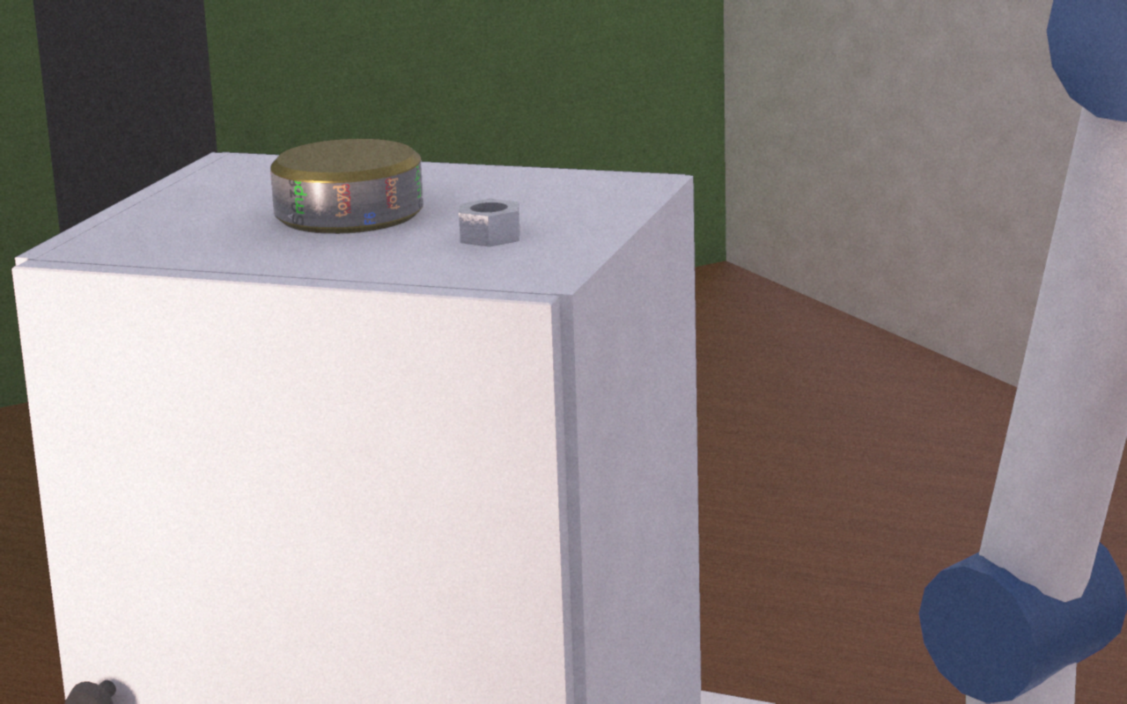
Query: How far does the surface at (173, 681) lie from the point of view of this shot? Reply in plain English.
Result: Depth: 122 centimetres.
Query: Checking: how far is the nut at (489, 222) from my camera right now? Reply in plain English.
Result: Its depth is about 116 centimetres.
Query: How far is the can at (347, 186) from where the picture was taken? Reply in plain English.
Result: 118 centimetres from the camera.
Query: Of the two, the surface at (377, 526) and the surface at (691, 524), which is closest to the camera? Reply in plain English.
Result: The surface at (377, 526) is in front.
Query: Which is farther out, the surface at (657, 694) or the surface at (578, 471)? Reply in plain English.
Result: The surface at (657, 694) is farther.
